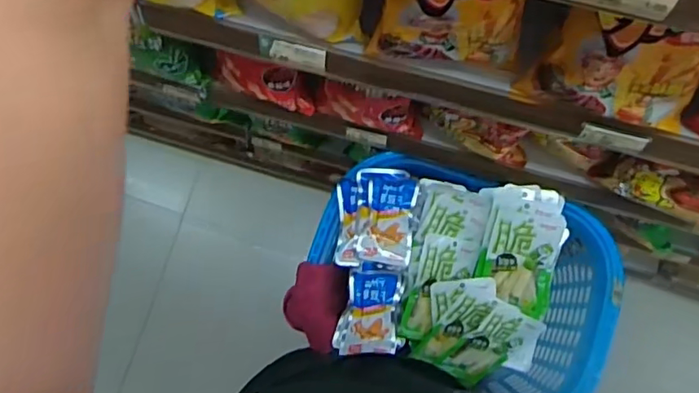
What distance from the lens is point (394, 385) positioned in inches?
21.33

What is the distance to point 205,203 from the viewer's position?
1541mm

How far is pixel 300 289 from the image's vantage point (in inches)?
31.43

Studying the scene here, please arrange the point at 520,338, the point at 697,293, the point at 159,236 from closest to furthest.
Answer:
the point at 520,338, the point at 697,293, the point at 159,236

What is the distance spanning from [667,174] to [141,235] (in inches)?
46.95

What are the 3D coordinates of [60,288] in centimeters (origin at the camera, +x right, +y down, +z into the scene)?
(-9.9, 3.2, 19.6)

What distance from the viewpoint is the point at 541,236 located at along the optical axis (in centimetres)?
72.7

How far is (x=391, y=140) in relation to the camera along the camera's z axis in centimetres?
79.2

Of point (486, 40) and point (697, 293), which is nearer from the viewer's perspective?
point (486, 40)

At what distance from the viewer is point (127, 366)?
146.6 centimetres

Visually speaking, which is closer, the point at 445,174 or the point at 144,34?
the point at 144,34

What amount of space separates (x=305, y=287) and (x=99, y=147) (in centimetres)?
60.3

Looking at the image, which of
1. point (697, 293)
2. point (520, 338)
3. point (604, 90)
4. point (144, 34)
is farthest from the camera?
point (697, 293)

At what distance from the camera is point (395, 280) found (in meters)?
0.77

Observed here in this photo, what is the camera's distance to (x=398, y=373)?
556mm

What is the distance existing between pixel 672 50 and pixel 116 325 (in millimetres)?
1376

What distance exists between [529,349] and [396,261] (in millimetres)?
234

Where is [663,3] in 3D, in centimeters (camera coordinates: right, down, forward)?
(17.6, -10.8, 31.8)

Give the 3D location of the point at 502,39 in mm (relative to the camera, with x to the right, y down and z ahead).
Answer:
(130, -133, 482)

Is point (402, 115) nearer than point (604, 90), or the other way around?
point (604, 90)

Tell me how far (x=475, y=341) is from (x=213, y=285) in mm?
984

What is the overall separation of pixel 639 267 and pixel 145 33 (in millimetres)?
1158

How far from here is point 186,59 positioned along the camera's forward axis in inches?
30.07
